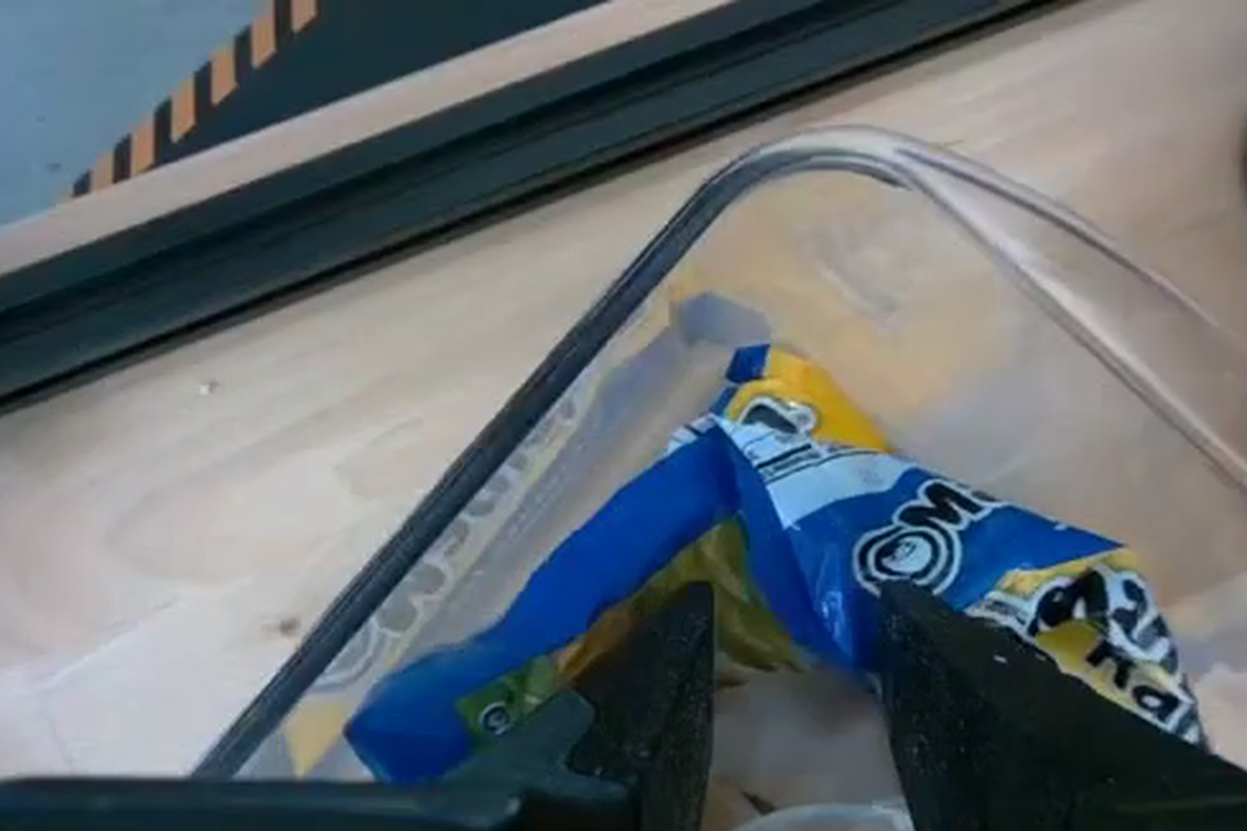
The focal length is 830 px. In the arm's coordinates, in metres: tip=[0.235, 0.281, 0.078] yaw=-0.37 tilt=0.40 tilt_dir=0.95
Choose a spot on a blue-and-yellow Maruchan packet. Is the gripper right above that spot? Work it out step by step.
Blue-and-yellow Maruchan packet: pixel (914, 546)
Going straight down, the gripper lands at: (792, 611)
Error right in the image ~ 0.017 m
Error up in the image ~ 0.009 m
Image right, in the arm's axes = (cos(yaw), sin(yaw)) = (cos(-0.37), sin(-0.37)) = (0.932, -0.362)
Image up, in the arm's axes = (-sin(yaw), cos(yaw)) = (0.362, 0.932)
Move = error right * image right + error up * image up = 0.017 * (0.932, -0.362) + 0.009 * (0.362, 0.932) = (0.019, 0.002) m
New position = tip + move = (0.235, 0.281) + (0.019, 0.002) = (0.254, 0.283) m
Distance to move = sqrt(0.019**2 + 0.002**2) = 0.019 m
Lined up (within 0.02 m)? 0.019 < 0.02, so yes
